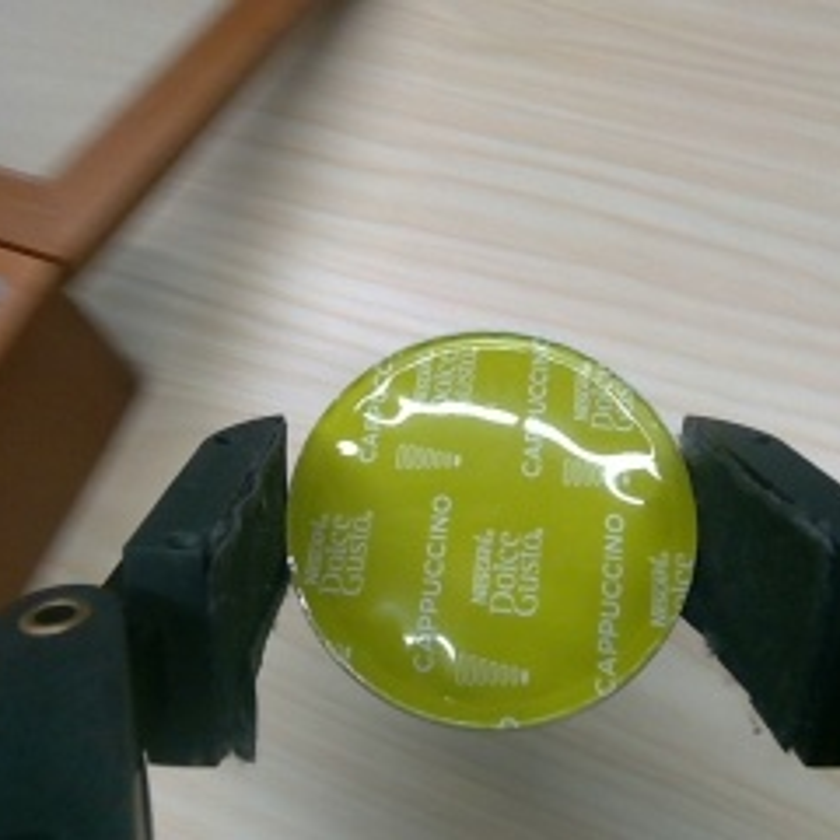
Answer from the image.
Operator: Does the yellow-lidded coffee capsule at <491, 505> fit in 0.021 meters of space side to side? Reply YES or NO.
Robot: NO
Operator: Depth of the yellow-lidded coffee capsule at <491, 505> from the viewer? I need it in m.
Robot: 0.089 meters
